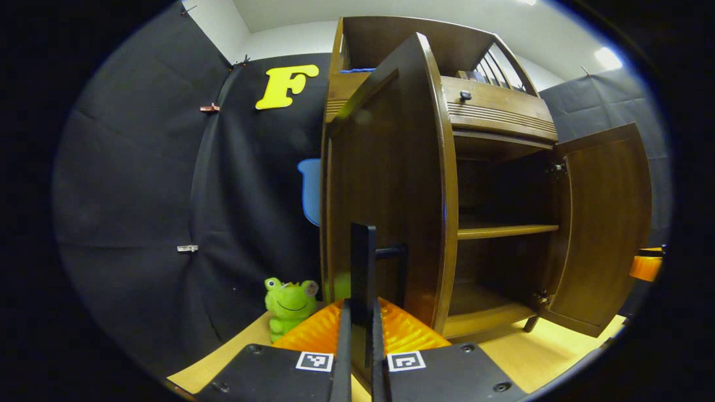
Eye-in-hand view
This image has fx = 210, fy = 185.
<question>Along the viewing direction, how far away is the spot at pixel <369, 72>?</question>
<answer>Looking through the camera, the spot at pixel <369, 72> is about 0.379 m away.</answer>
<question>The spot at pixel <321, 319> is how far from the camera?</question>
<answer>The spot at pixel <321, 319> lies at roughly 0.100 m from the camera.</answer>
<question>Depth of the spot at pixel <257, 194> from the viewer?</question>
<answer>Seen from the camera, the spot at pixel <257, 194> lies at a depth of 0.807 m.</answer>
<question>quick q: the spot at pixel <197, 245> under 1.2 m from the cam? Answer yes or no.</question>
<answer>Yes.</answer>
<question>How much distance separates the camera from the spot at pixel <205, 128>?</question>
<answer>Relative to the camera, the spot at pixel <205, 128> sits at a depth of 0.721 m.</answer>
